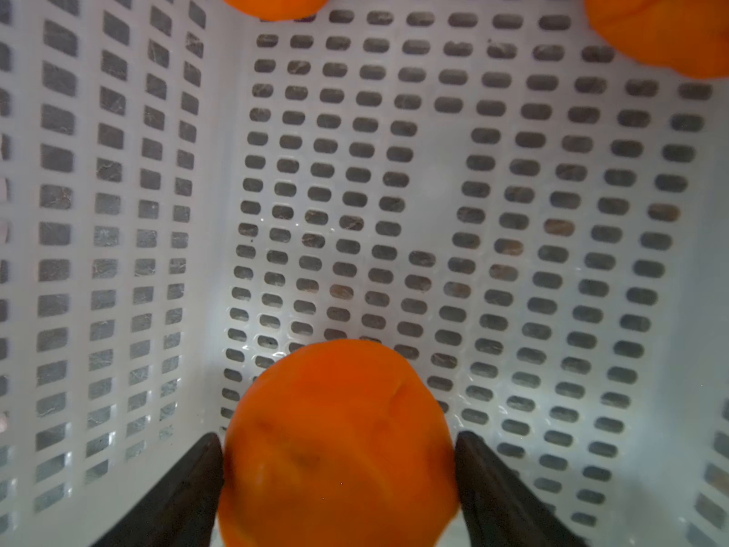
The real-world distance between the surface at (593, 523) and the surface at (259, 46) is approximately 240 mm.
In this image, the depth of the surface at (274, 330) is roughly 146 mm.
Out of the surface at (498, 268) and the surface at (368, 493), closest to the camera is the surface at (368, 493).
Measured from the camera, the surface at (259, 46) is 133 mm away.
